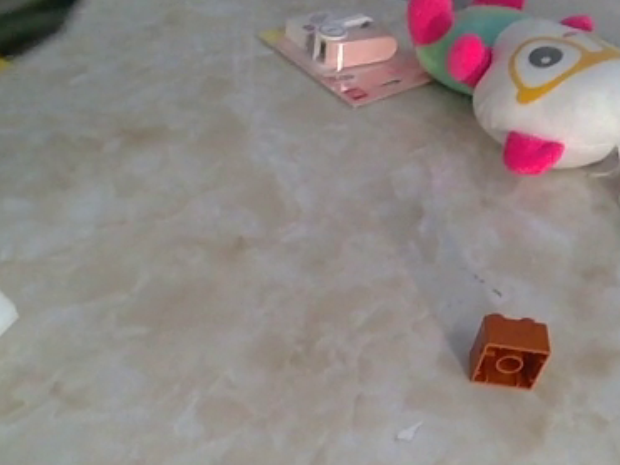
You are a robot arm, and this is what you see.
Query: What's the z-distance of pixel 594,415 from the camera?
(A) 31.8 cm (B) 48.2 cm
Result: A
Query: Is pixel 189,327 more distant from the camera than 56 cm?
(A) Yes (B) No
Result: B
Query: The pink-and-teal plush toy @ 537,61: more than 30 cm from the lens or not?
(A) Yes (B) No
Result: A
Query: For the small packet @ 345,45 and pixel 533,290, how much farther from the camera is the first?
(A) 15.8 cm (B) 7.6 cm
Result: A
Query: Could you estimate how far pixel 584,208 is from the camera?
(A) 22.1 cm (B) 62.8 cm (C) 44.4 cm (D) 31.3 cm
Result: C
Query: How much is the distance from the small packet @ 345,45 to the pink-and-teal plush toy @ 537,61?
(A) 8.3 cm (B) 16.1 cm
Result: B
